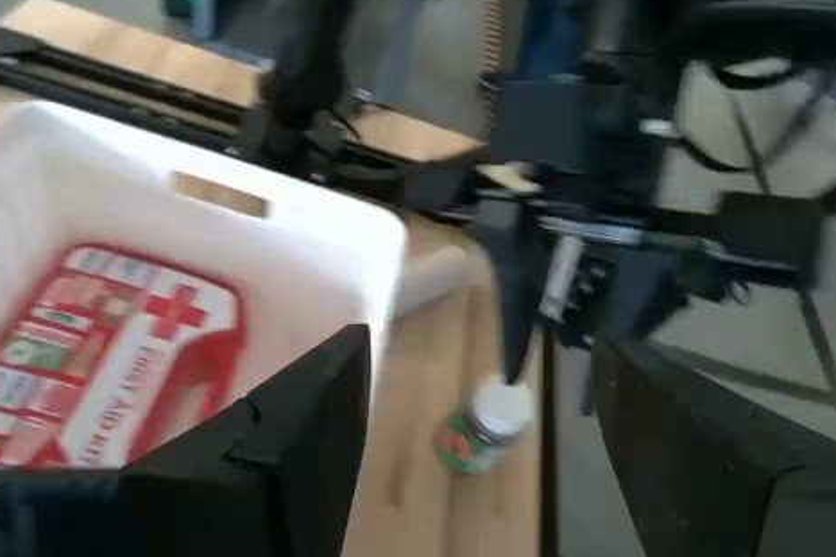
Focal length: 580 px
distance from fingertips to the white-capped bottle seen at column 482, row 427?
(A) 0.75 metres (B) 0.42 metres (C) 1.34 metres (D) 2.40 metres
(B) 0.42 metres
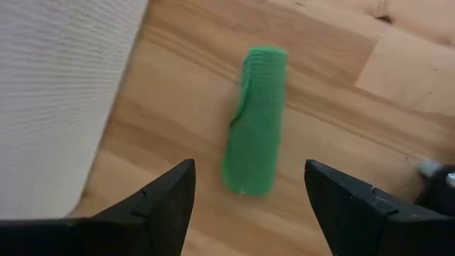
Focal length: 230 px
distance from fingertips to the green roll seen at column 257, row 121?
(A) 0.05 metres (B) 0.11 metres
(A) 0.05 metres
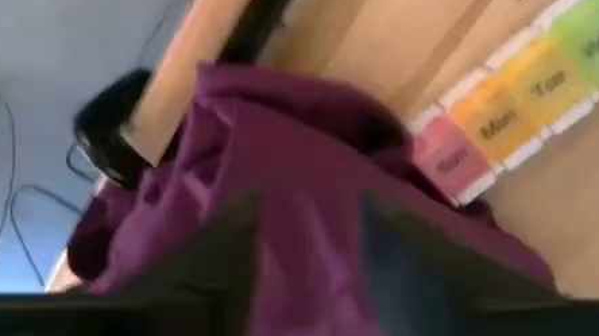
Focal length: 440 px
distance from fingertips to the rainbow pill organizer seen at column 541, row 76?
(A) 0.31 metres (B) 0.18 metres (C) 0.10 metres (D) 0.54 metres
(B) 0.18 metres
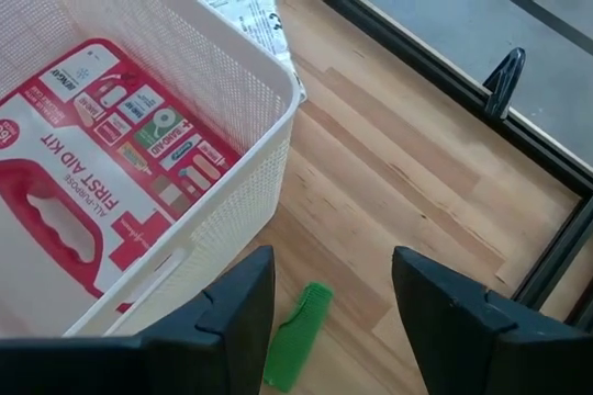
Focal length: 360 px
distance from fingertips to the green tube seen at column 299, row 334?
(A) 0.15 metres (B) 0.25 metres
(B) 0.25 metres
